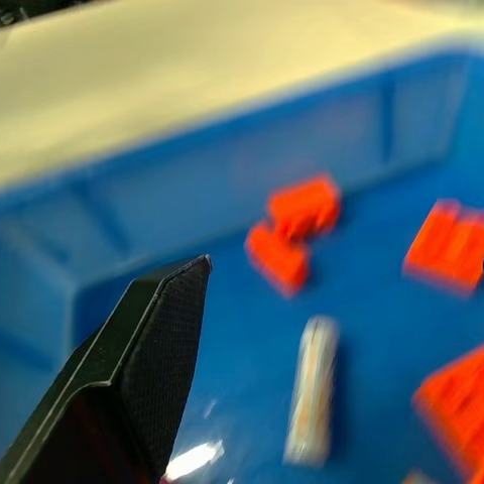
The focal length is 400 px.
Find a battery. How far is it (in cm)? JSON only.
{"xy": [310, 426], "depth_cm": 13.8}
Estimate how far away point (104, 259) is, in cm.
20.0
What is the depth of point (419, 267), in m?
0.177
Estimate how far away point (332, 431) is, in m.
0.146
